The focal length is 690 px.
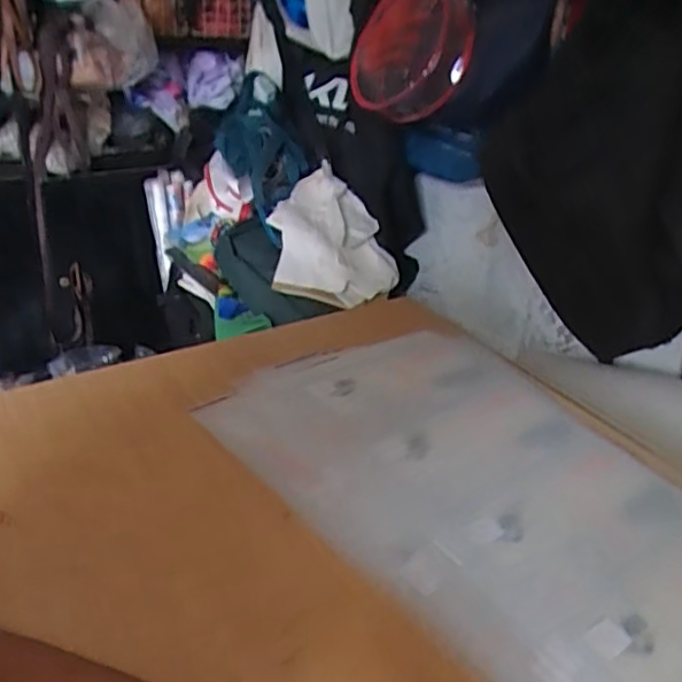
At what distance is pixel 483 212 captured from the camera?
1.213 meters

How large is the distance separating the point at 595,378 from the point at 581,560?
22.26 inches

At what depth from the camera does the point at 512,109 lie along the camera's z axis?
955mm

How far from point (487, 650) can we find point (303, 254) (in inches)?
40.19

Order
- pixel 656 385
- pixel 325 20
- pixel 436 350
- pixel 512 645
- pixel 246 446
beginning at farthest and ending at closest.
pixel 325 20
pixel 656 385
pixel 436 350
pixel 246 446
pixel 512 645

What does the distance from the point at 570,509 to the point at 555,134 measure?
496mm

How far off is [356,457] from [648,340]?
0.553 m

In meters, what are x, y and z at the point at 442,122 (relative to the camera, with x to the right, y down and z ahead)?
(0.174, -0.375, 1.177)

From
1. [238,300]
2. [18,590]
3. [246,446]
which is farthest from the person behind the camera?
[238,300]

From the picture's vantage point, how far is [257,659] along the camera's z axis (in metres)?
0.424

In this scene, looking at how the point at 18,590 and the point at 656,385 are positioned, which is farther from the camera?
the point at 656,385

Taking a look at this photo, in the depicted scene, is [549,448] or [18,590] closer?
[18,590]

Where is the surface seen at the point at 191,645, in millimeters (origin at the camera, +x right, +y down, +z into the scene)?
(-96, 195, 439)

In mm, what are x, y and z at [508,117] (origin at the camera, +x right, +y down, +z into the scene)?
(234, -313, 962)

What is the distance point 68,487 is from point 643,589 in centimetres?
43.4

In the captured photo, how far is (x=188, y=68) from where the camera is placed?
170.4 centimetres

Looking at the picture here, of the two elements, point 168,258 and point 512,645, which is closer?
point 512,645

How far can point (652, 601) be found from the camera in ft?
1.536

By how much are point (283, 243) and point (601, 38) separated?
73.8 cm

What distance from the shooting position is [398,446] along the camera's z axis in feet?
1.965

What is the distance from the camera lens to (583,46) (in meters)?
0.821

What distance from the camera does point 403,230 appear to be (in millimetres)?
1441

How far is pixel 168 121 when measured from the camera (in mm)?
1631
